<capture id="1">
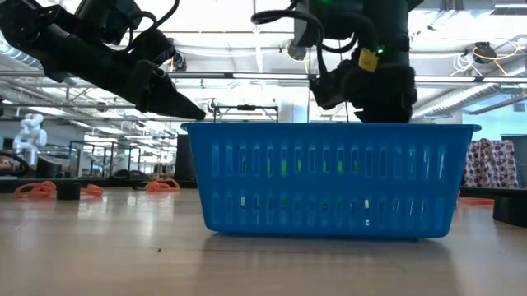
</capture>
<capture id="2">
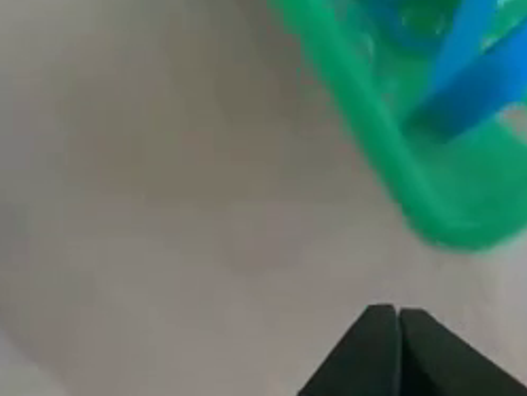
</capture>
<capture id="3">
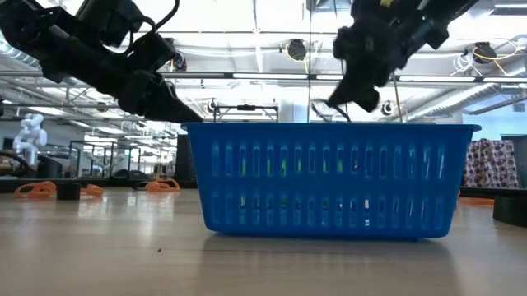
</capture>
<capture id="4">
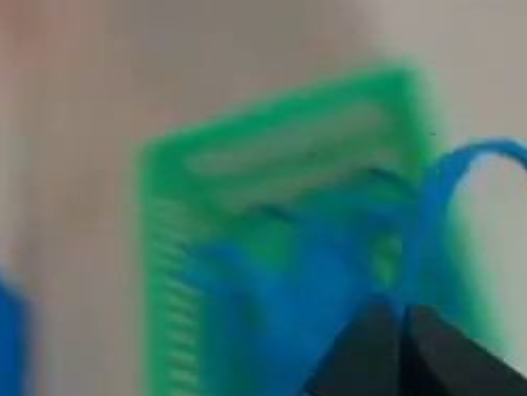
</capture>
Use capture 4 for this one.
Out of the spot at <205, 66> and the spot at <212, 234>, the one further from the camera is the spot at <205, 66>.
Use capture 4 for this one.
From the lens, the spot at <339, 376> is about 7.7 centimeters away.
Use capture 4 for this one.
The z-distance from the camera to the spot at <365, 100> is 25.5 centimeters.
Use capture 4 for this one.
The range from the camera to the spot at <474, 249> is 26.2 centimeters.
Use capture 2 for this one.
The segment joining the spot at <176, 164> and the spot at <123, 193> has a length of 1.3 centimeters.
